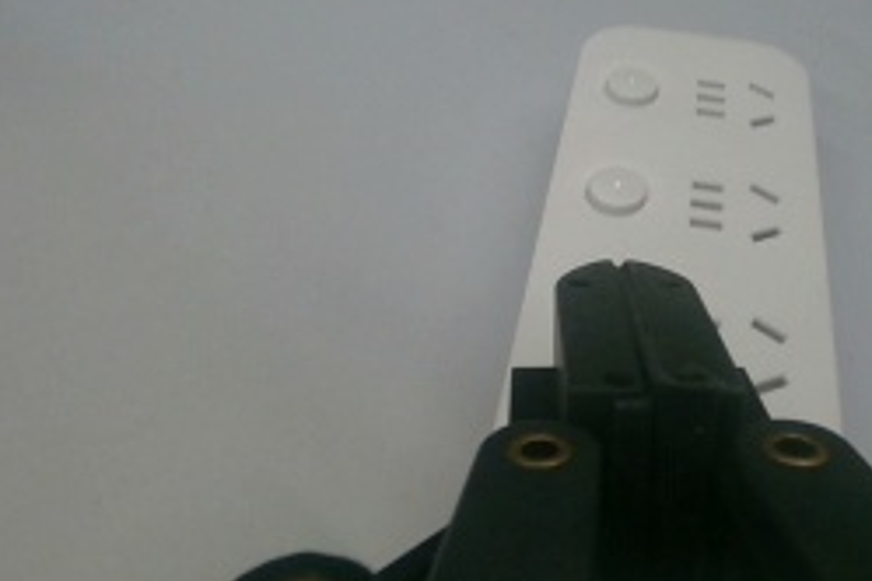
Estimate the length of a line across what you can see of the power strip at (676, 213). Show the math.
Physical size: about 6.8 cm
Endpoints: (550, 189), (822, 241)
Size in the image = sqrt((822 - 550)^2 + (241 - 189)^2) = 277 px
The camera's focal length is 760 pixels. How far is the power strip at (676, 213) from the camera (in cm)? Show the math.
Distance = focal length * physical size / size in the image = 760 * 6.8 / 277 = 18.7 cm
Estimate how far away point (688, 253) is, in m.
0.182
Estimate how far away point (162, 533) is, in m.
0.162
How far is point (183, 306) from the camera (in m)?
0.200
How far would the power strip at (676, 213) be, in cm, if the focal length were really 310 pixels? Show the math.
Distance = focal length * physical size / size in the image = 310 * 6.8 / 277 = 7.6 cm
